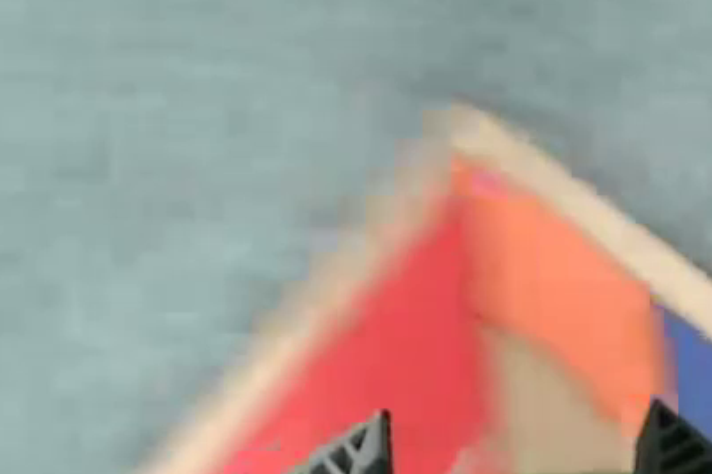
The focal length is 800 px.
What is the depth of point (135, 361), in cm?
19.1
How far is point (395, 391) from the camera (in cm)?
17.6
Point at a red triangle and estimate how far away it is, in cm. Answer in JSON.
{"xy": [405, 354], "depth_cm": 17.7}
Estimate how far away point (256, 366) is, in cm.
18.1
